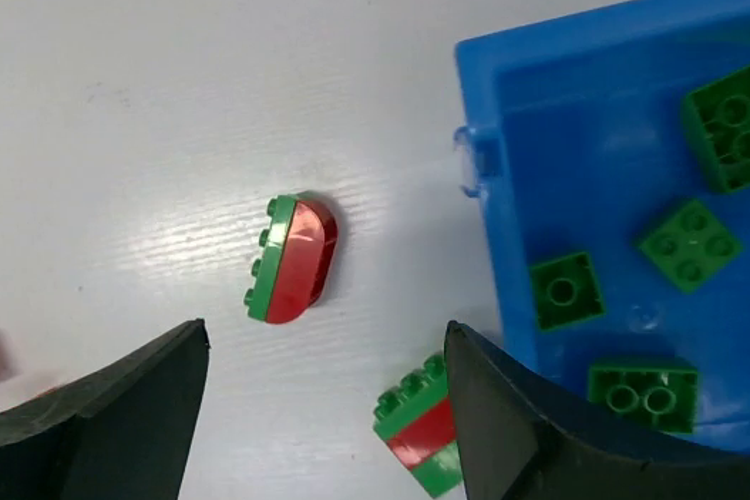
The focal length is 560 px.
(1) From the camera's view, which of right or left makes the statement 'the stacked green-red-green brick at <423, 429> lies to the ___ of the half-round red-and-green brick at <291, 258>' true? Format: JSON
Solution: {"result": "right"}
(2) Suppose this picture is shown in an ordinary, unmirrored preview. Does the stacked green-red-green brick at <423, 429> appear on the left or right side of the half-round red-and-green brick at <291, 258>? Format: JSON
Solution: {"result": "right"}
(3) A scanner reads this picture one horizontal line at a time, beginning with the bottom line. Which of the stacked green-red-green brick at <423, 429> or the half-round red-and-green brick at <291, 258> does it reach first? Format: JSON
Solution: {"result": "the stacked green-red-green brick"}
